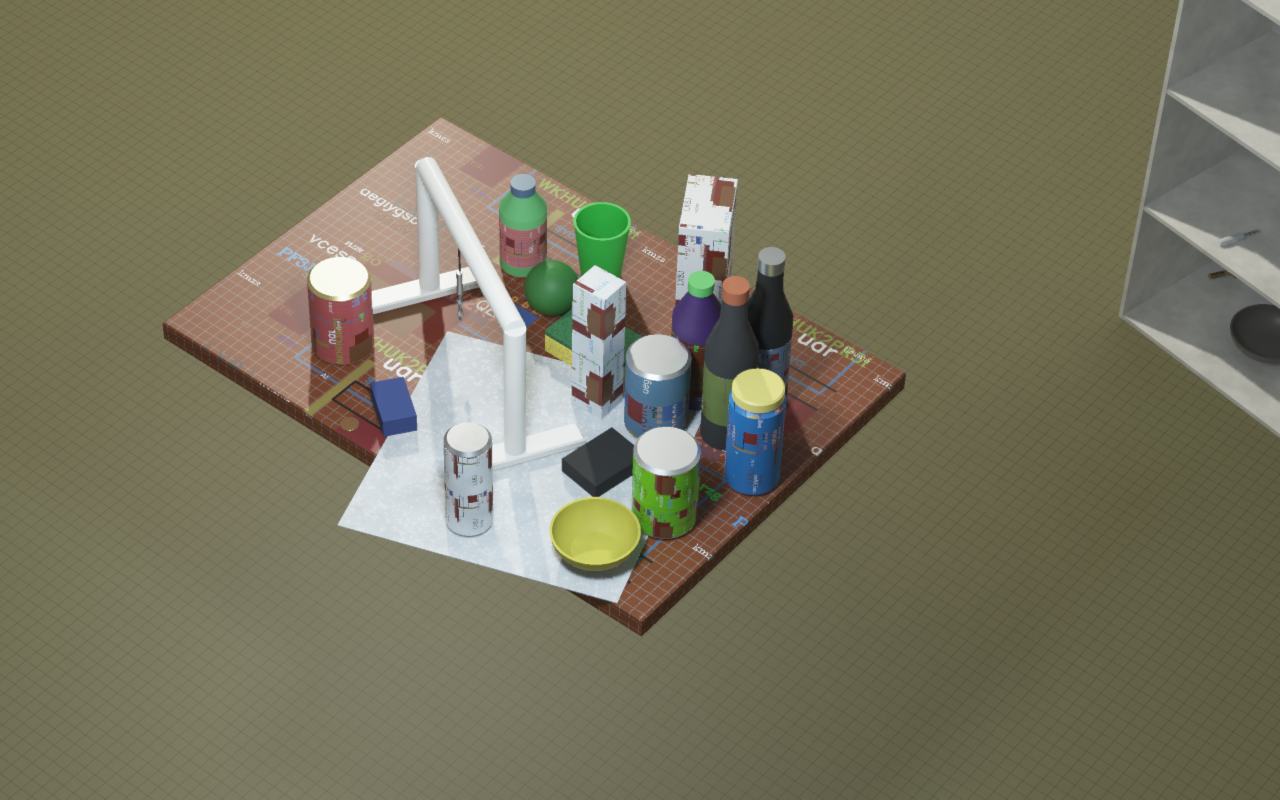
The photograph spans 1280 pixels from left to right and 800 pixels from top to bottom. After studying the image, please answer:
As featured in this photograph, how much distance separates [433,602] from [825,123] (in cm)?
127.9

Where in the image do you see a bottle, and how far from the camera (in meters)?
(522,227), 3.567 meters

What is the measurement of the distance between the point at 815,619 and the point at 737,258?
789 millimetres

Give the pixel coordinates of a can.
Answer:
(666, 482)

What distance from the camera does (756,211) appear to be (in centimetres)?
502.8

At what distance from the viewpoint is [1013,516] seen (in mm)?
4550

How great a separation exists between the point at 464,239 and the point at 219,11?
2.156 m

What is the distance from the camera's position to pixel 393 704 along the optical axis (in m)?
4.259

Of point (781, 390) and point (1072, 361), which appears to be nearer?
point (781, 390)

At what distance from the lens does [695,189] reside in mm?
3481

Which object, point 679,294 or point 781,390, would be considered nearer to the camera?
point 781,390

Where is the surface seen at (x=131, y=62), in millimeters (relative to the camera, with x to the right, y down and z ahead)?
(-895, -594, 5262)

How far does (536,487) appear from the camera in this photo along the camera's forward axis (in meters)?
3.376

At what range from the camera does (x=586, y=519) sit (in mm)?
3326

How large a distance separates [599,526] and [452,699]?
3.311ft

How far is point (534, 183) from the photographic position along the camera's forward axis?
355.3 cm

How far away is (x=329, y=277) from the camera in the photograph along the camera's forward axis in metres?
3.453

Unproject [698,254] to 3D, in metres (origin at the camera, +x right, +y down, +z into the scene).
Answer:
(0.068, -0.168, 3.459)

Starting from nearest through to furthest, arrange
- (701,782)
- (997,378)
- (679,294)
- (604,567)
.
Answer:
1. (604,567)
2. (679,294)
3. (701,782)
4. (997,378)
